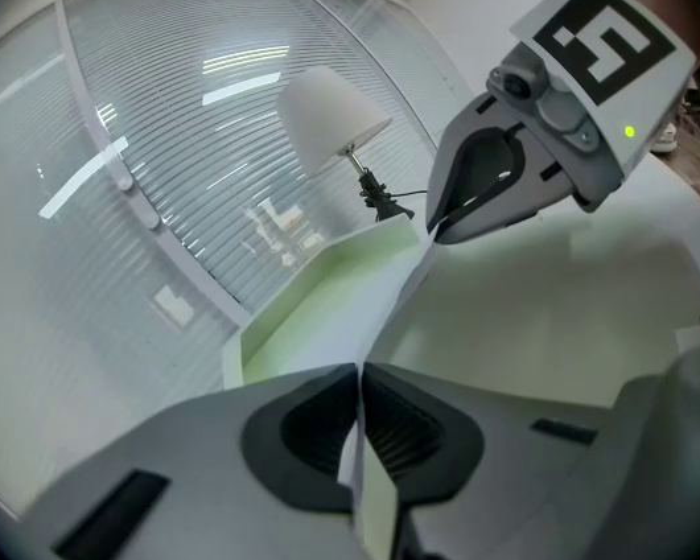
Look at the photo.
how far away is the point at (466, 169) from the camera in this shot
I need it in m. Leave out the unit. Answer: 0.124
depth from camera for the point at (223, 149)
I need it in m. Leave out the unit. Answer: 0.334
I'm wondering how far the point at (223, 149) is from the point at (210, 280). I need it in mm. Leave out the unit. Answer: 277
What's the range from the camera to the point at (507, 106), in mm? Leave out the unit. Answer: 79
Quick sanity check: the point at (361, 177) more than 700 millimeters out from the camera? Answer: No.
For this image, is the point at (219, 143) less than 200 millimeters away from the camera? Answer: No.
